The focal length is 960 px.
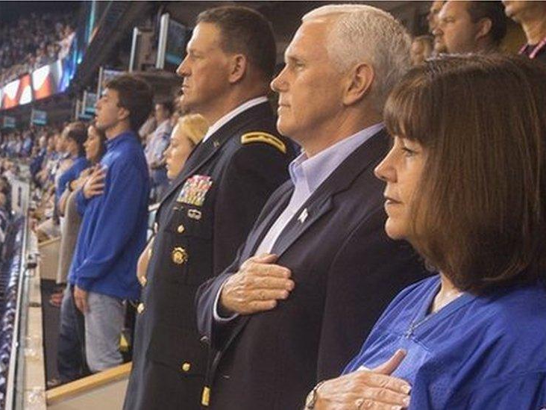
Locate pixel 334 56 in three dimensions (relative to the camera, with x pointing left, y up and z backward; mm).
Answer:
(-93, 224, -1447)

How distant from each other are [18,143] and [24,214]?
32.3 feet

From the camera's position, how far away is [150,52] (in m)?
7.45

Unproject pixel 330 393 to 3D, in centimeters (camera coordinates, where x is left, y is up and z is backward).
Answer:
(-6, -19, -99)

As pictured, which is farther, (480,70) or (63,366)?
(63,366)

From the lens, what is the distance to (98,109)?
11.3ft

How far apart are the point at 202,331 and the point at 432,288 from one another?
0.61 metres

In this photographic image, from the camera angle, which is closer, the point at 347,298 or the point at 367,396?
the point at 367,396

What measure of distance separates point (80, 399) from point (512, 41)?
8.28 feet

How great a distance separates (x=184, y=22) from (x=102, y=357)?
17.3 ft

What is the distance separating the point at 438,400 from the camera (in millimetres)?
815

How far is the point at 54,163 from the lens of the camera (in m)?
9.23

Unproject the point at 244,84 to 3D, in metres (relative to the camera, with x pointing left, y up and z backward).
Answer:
(0.06, 0.25, -1.98)

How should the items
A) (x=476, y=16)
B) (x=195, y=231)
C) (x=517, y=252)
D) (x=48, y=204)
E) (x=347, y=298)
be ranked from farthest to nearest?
1. (x=48, y=204)
2. (x=476, y=16)
3. (x=195, y=231)
4. (x=347, y=298)
5. (x=517, y=252)

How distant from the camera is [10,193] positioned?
12.6 meters

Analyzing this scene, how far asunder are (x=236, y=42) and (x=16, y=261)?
5128 mm

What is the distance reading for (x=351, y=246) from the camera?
4.17ft

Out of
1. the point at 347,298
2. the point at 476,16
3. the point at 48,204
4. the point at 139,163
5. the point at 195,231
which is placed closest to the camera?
the point at 347,298

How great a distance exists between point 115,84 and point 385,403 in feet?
8.77

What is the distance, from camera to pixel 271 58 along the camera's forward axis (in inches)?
79.3

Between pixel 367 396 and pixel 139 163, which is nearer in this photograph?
pixel 367 396

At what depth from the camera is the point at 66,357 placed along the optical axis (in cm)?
351

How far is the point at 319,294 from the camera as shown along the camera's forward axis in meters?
1.31
